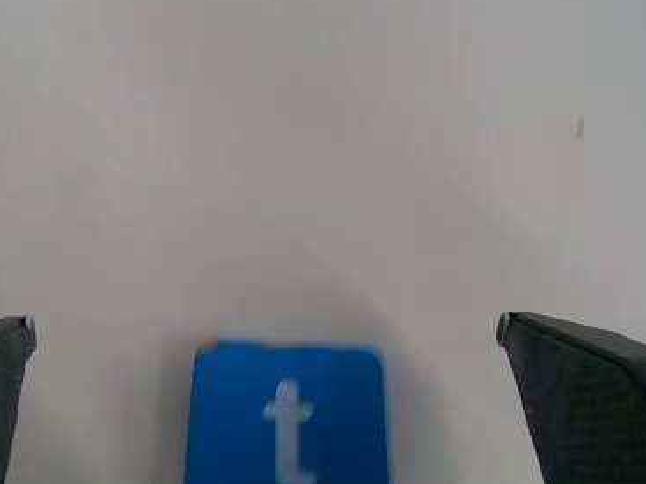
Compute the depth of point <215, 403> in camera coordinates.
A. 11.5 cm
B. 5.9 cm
A.
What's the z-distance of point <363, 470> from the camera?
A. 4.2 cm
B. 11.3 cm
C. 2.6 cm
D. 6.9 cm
B.
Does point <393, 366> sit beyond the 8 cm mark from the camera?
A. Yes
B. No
A.
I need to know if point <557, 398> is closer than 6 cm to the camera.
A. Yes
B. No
B.
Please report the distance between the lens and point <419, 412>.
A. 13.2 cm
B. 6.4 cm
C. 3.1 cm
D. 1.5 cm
A.
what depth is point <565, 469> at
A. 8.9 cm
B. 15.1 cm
A.
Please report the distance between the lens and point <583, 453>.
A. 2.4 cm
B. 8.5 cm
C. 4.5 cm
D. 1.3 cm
B.
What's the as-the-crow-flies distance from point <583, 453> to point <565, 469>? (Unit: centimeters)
0.5 cm
